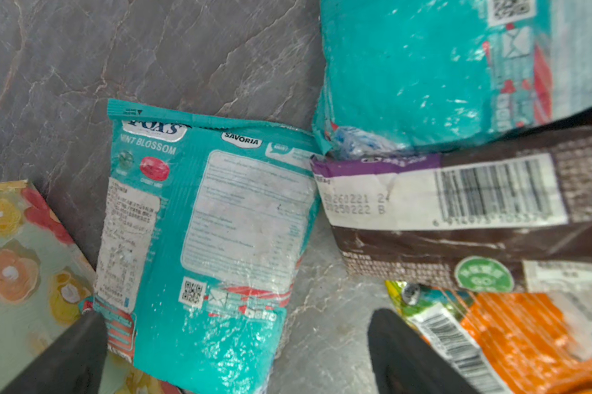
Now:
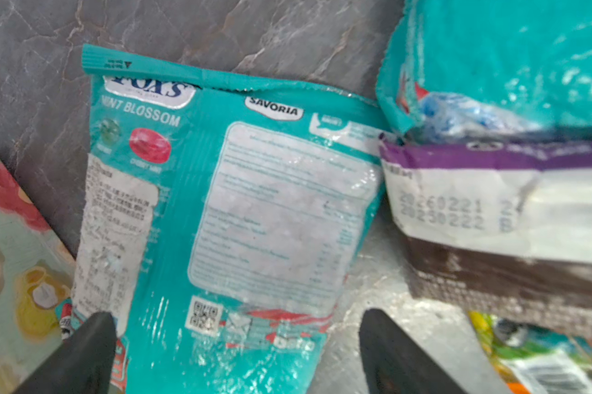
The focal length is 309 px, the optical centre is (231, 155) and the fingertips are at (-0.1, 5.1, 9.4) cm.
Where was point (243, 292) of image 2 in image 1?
[221, 273]
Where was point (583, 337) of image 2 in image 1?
[445, 287]
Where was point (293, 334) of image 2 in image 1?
[259, 307]
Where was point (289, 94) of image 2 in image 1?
[253, 130]
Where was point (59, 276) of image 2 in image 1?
[81, 280]
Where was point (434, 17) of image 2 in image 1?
[335, 79]
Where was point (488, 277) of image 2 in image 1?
[381, 249]
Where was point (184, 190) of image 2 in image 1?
[178, 199]
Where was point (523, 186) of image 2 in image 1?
[388, 183]
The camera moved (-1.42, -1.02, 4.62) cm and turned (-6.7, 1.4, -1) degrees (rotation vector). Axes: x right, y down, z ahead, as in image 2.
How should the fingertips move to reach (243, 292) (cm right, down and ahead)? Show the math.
Match in image 1: (221, 273)
Lens distortion: small
Without the rotation = (221, 273) rotated by (6.7, -1.4, 1) degrees = (212, 233)
Disparity in y = 233 - 292 = -59 px
Pixels from centre = 233 - 155 = 78 px
Depth = (focal length × move down - pixels from centre × move ahead) / disparity = (309 × (-1.02) - 78 × 4.62) / (-59) = (-315.18 - 360.36) / (-59) = -675.54 / (-59) = 11.4 cm
Right of the camera ≈ 0.5 cm
Down from the camera ≈ 4.7 cm
From the fingertips = (right, down, depth) - fingertips = (0.5, 4.7, 11.4) - (-0.1, 5.1, 9.4) = (0.6, -0.4, 2.0) cm
Would the fingertips close on that exact spot? no
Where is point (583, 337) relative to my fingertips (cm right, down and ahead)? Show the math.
Match in image 1: (445, 287)
Lens distortion: small
Without the rotation = (445, 287) rotated by (6.7, -1.4, 1) degrees = (424, 248)
Disparity in x = 424 - 583 = -159 px
Pixels from centre = 424 - 231 = 193 px
Depth = (focal length × move right - pixels from centre × move ahead) / disparity = (309 × (-1.42) - 193 × 4.62) / (-159) = (-438.78 - 891.66) / (-159) = -1330.44 / (-159) = 8.4 cm
Right of the camera ≈ 9.6 cm
Down from the camera ≈ 4.6 cm
From the fingertips = (right, down, depth) - fingertips = (9.6, 4.6, 8.4) - (-0.1, 5.1, 9.4) = (9.7, -0.5, -1.0) cm
Would the fingertips close on that exact spot? no
